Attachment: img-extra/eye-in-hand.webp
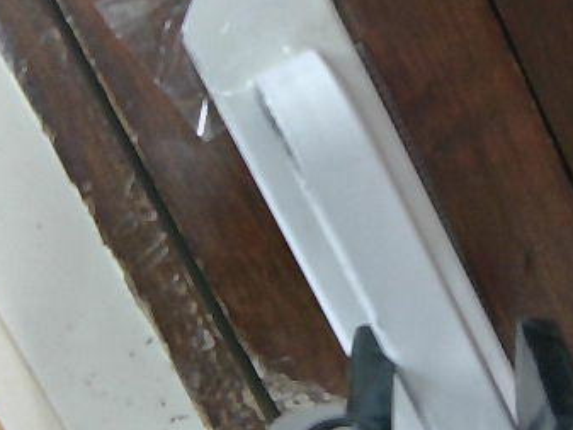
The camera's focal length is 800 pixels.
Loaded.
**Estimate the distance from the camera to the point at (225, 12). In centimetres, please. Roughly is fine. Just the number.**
15

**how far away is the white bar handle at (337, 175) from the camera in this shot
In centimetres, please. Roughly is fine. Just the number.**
14

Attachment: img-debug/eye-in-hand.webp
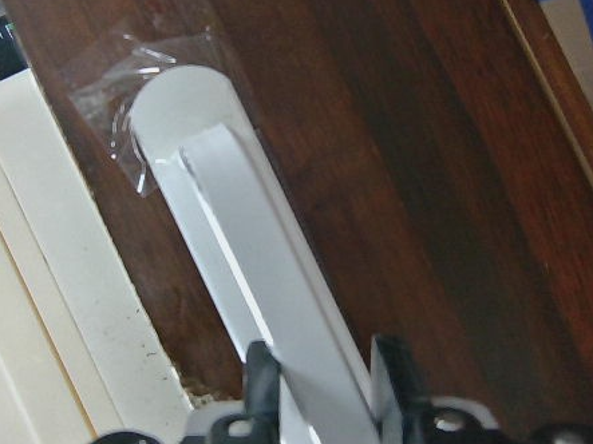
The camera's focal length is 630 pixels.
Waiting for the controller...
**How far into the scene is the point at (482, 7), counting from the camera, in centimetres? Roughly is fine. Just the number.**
26

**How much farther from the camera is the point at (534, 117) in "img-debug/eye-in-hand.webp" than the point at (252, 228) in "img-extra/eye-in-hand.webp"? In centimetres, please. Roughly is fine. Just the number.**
10

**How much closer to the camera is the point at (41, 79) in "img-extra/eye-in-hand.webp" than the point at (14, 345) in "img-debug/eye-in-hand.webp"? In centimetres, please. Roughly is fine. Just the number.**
9

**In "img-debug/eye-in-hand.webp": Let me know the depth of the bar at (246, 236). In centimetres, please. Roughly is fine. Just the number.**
14

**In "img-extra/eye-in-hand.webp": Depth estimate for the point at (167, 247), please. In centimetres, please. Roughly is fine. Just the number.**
17

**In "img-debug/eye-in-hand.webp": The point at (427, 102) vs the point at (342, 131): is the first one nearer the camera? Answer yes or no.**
no

